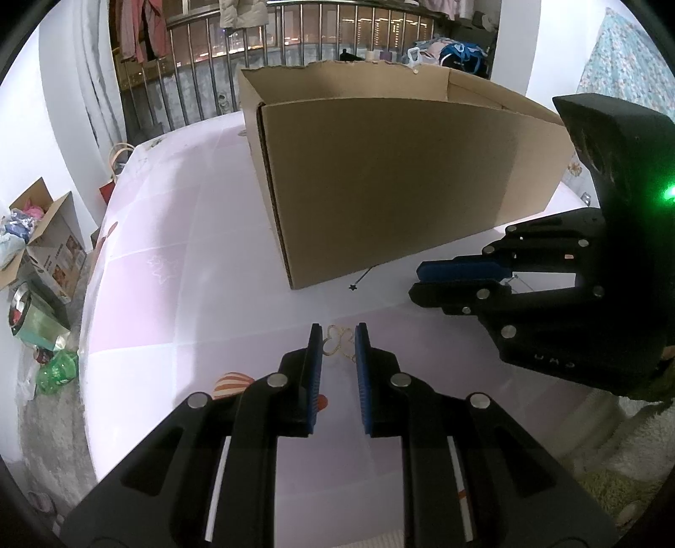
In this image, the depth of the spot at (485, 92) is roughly 23.9 centimetres.
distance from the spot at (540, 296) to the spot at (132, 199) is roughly 39.5 centimetres
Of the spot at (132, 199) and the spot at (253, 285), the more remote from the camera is the spot at (132, 199).
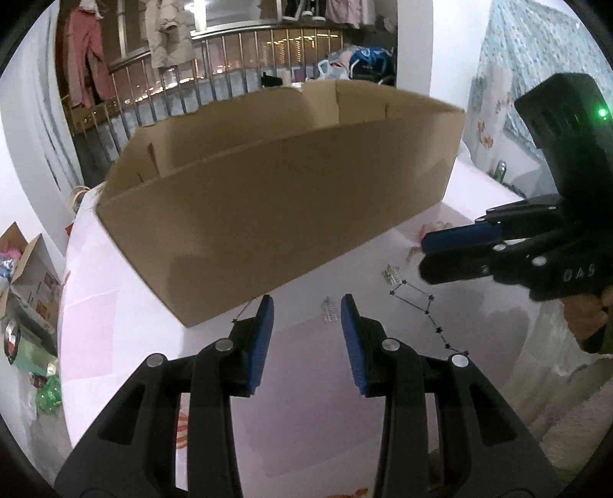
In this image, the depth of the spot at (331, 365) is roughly 13.4 centimetres.
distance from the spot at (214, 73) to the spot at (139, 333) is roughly 223.6 centimetres
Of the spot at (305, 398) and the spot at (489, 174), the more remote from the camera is the spot at (489, 174).
